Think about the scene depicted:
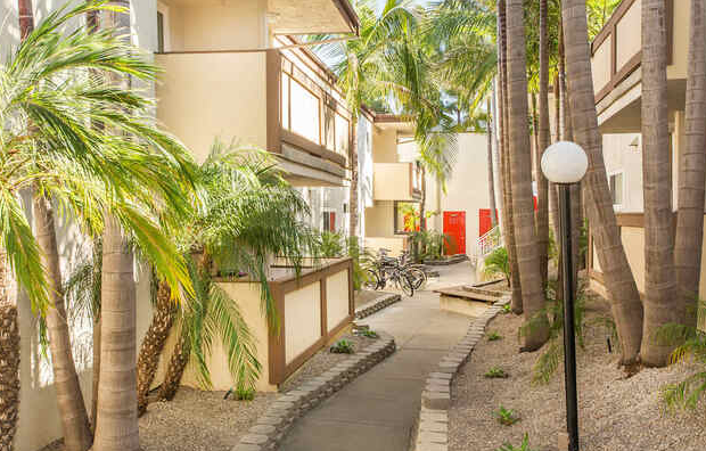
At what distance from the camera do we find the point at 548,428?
5923mm

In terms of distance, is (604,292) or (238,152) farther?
(604,292)

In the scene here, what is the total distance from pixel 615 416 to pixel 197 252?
5345 mm

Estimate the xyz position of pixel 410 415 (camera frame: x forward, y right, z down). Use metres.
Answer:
(8.07, 0.73, 2.40)

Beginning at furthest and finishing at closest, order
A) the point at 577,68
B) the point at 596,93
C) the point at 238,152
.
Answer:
1. the point at 596,93
2. the point at 238,152
3. the point at 577,68

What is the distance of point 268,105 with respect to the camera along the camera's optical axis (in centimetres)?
887

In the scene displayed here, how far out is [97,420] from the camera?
19.3 ft

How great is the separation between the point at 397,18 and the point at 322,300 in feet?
30.0

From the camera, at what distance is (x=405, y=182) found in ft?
92.0

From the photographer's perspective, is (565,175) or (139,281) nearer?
(565,175)

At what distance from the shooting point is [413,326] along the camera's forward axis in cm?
1498

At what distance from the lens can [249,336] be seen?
8202mm

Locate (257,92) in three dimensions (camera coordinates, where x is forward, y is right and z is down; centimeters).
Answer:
(890, -133, -185)

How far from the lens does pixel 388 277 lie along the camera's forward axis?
21.3 metres

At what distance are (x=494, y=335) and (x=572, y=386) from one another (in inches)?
209

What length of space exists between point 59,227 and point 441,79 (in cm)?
1692

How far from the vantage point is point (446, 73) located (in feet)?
66.1

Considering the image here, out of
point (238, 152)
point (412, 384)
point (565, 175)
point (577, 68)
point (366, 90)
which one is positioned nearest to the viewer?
point (565, 175)

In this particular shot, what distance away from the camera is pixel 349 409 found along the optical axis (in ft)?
27.1

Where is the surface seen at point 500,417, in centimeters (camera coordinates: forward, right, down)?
(648, 150, 195)

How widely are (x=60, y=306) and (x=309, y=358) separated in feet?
15.3

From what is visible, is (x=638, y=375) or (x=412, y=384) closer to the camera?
(x=638, y=375)

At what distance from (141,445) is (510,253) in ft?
25.9
